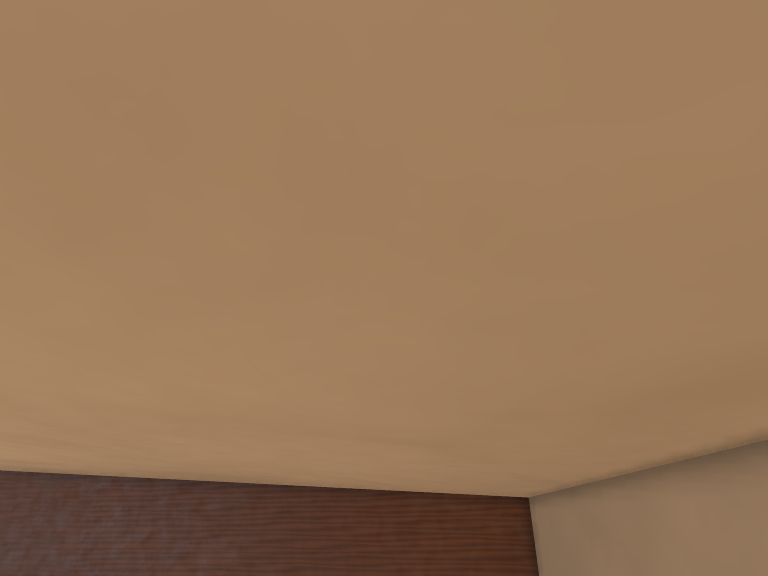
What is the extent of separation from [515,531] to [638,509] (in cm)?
79.3

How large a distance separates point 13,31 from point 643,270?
0.599 feet

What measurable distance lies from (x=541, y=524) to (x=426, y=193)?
4.369 ft

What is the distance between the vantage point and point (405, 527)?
4.137 ft

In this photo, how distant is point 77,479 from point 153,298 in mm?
1890

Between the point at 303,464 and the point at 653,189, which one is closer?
the point at 653,189

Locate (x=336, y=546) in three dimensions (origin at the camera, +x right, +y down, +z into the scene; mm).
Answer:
(-162, 879, 1257)

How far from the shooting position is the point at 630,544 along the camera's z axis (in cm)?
59.9

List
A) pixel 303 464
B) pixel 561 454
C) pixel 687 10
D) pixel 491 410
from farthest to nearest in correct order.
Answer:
pixel 303 464, pixel 561 454, pixel 491 410, pixel 687 10

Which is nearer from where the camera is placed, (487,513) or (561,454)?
(561,454)

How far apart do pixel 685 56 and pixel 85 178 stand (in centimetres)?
15.1

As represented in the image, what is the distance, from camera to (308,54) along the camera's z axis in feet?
0.247

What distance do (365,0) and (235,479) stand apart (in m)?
1.466

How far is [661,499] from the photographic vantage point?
51.3 cm

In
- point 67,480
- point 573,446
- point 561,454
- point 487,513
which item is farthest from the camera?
point 67,480

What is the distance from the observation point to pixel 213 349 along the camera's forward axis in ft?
0.724

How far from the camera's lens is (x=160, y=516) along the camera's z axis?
1374 millimetres

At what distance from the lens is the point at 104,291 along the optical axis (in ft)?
0.544

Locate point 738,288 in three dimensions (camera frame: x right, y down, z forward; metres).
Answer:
(0.133, 0.000, 0.138)

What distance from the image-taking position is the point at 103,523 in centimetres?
138.5

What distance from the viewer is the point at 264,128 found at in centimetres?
9.1

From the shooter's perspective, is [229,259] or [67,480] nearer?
[229,259]

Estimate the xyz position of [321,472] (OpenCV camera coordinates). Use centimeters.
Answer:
(-14.7, 43.3, 86.8)
